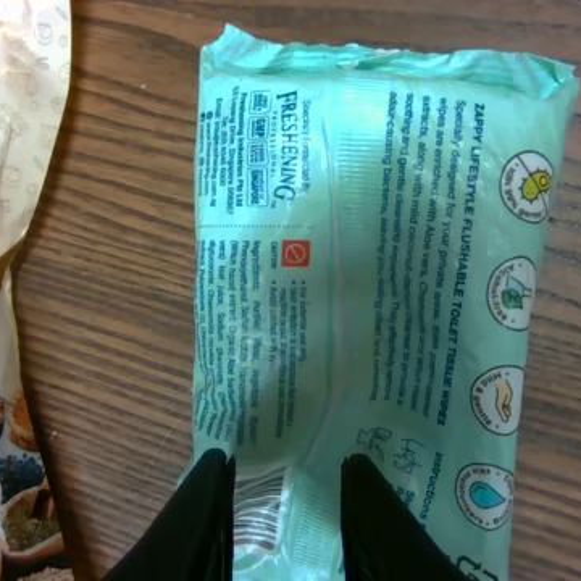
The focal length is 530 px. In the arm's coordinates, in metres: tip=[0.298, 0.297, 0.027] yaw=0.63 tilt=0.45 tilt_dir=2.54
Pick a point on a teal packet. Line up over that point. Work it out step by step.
Teal packet: at (380, 154)
Going straight down, the gripper lands at: (312, 455)
Gap right in the image ~ 0.014 m
Gap up in the image ~ 0.059 m
Image right, in the arm's axes = (cos(yaw), sin(yaw)) = (cos(0.63), sin(0.63)) = (0.808, 0.589)
Image up, in the arm's axes = (-sin(yaw), cos(yaw)) = (-0.589, 0.808)
Move = gap right * image right + gap up * image up = 0.014 * (0.808, 0.589) + 0.059 * (-0.589, 0.808) = (-0.023, 0.056) m
Goal = tip + move = (0.298, 0.297) + (-0.023, 0.056) = (0.275, 0.353) m
Distance to move = sqrt((-0.023)**2 + 0.056**2) = 0.061 m
Already lined up (within 0.02 m)? 0.061 >= 0.02, so no
